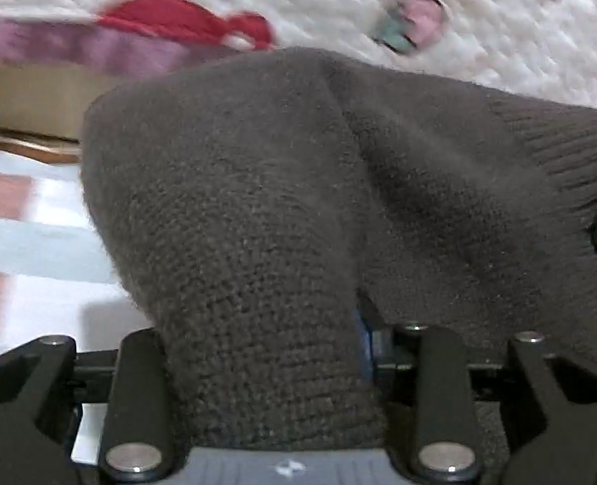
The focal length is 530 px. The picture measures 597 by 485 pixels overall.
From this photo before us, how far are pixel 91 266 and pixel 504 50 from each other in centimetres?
46.7

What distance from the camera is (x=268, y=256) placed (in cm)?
9.1

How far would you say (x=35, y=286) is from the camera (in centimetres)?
37.3

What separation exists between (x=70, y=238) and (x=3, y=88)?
0.612 ft

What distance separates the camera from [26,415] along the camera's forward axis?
0.223ft

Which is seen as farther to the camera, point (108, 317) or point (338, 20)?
point (338, 20)

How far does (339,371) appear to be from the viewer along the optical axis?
0.270 feet

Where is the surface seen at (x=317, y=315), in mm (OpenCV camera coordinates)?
(3, 12, 87)

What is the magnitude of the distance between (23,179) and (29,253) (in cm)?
10.2

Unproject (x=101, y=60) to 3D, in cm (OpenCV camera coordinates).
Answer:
(-18.5, -16.7, 45.4)

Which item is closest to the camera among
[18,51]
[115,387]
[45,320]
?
[115,387]

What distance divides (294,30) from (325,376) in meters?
0.458

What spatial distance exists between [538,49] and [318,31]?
0.257 meters

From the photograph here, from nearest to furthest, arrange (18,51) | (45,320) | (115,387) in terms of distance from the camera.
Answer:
1. (115,387)
2. (45,320)
3. (18,51)

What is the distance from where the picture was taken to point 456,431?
0.225ft

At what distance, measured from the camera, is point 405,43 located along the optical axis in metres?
0.505

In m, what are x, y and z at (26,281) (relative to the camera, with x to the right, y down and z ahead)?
(-0.208, 0.035, 0.373)

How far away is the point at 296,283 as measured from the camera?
0.088 meters

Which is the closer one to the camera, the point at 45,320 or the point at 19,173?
the point at 45,320

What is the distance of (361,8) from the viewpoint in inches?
18.73

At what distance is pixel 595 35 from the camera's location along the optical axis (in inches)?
20.75

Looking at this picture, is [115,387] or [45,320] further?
[45,320]
